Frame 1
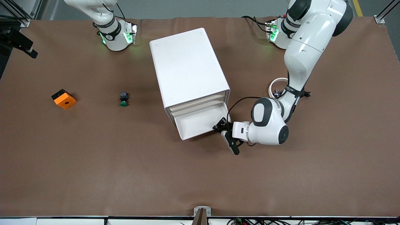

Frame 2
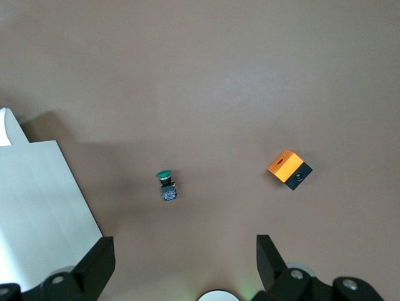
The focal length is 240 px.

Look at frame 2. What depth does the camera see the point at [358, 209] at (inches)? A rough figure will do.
26 inches
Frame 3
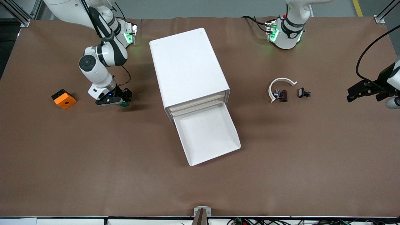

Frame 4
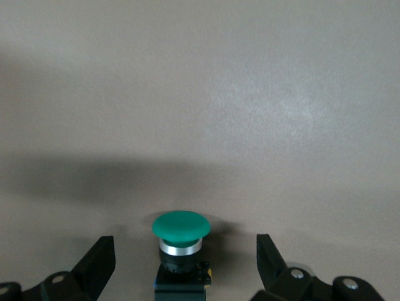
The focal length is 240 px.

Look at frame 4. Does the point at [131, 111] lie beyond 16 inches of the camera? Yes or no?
no
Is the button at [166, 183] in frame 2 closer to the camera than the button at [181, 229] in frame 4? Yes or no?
no
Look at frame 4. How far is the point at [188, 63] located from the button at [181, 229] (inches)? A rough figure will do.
4 inches
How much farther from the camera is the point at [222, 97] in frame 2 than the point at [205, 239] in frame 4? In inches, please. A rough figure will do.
18 inches
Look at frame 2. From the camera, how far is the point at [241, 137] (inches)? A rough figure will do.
26 inches
